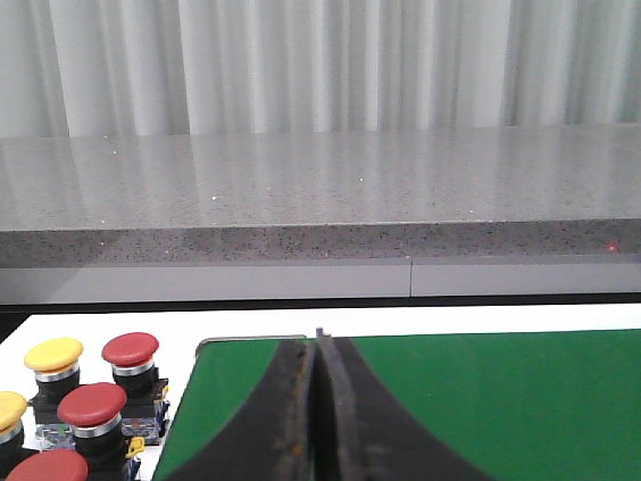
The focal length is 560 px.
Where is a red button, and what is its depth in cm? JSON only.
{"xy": [130, 348], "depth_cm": 39.0}
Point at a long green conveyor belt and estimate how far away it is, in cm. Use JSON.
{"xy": [493, 405], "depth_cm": 32.6}
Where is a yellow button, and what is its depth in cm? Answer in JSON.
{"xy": [53, 355], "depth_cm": 38.5}
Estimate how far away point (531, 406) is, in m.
0.323
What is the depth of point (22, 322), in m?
0.628
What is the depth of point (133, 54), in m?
1.066
